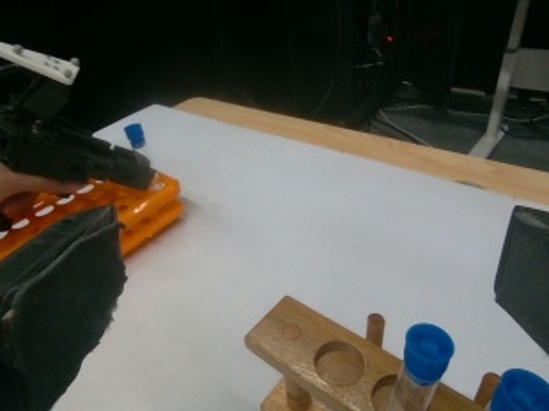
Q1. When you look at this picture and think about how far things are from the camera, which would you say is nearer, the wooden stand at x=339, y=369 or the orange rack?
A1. Pretty sure it's the wooden stand.

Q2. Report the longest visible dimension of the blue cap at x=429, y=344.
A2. close to 19 millimetres

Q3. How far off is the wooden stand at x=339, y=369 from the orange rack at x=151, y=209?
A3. Somewhere around 257 millimetres.

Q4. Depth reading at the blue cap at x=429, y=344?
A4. Roughly 137 millimetres from the viewpoint.

